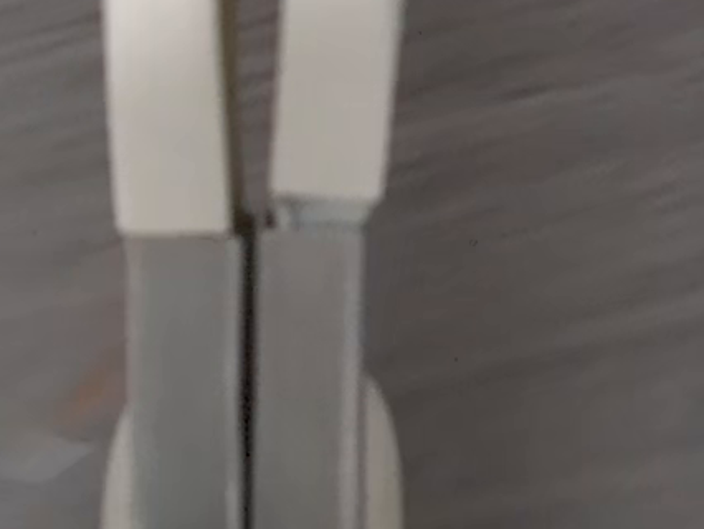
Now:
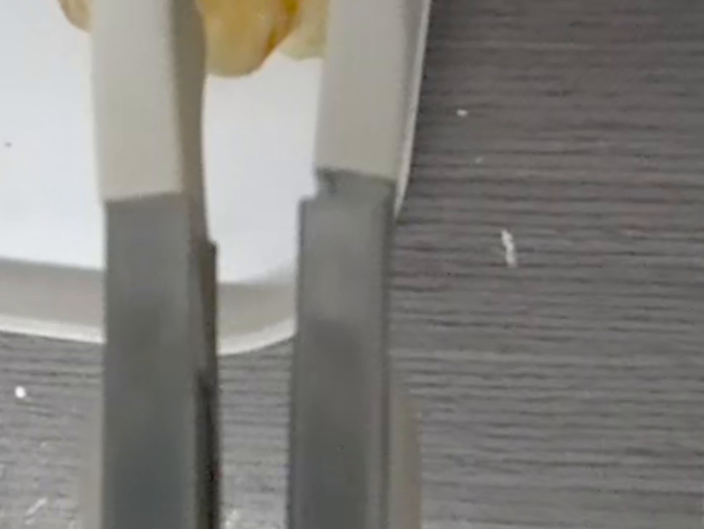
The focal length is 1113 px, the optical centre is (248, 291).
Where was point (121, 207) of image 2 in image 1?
moved
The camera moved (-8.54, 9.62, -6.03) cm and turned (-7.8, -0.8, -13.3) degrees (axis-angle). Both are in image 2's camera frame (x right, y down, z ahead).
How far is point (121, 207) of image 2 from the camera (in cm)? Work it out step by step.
Same point in image 1: it moved, so can't triangulate
Depth by eye ≈ 7.8 cm
